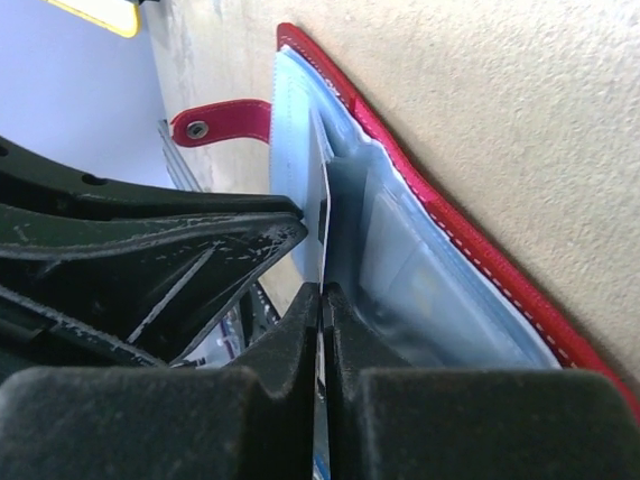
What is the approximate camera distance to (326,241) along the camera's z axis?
0.484ft

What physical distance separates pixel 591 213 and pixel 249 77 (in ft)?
0.627

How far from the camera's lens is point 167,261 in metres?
0.163

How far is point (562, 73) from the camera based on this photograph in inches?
2.88

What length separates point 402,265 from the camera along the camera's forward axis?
12.0cm

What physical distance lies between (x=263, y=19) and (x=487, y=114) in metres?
0.134

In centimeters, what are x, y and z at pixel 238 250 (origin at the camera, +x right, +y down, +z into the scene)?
(-3.1, 0.4, 17.0)

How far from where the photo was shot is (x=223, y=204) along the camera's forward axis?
0.572 feet

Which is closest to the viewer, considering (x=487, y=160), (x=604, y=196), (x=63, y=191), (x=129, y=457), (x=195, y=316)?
(x=129, y=457)

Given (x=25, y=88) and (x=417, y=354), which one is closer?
(x=417, y=354)

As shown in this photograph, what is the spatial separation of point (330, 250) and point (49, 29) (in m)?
0.550

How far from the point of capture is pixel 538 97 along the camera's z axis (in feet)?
0.256

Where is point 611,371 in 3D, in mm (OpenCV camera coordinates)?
(53, 24, 78)

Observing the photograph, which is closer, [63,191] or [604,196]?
[604,196]

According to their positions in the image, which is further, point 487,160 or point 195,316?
point 195,316

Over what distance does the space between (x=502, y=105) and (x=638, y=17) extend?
2.7 cm

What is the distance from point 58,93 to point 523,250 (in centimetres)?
62.2

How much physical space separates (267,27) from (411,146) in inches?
4.23

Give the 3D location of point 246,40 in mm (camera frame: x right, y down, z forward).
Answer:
(-36, -98, 217)

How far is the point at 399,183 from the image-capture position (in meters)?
0.114

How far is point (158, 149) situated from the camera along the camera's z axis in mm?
644

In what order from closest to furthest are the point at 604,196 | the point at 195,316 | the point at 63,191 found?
1. the point at 604,196
2. the point at 63,191
3. the point at 195,316

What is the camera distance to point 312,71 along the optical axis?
0.142m
